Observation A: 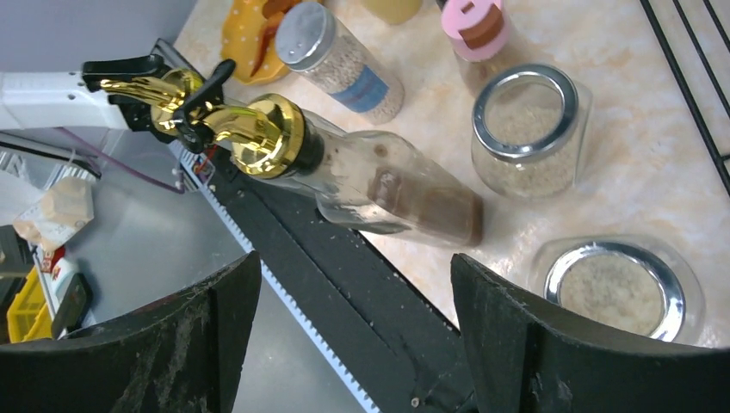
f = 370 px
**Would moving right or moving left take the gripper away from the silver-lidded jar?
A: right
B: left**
B

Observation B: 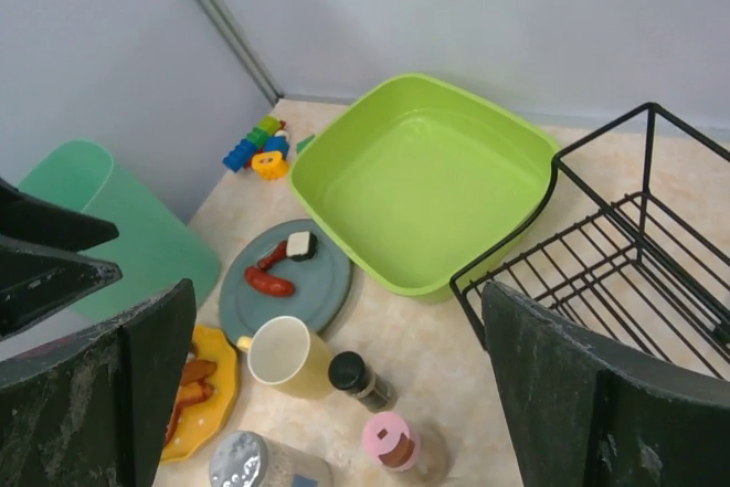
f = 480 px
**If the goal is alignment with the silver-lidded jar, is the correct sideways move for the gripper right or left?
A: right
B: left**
B

